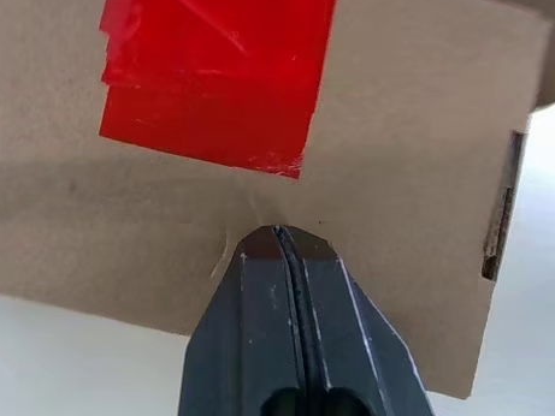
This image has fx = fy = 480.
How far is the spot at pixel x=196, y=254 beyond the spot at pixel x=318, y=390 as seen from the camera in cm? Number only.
3.9
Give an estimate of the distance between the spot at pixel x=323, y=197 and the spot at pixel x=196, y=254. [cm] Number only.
2.9
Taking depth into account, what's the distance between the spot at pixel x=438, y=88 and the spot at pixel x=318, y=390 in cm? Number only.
7.8
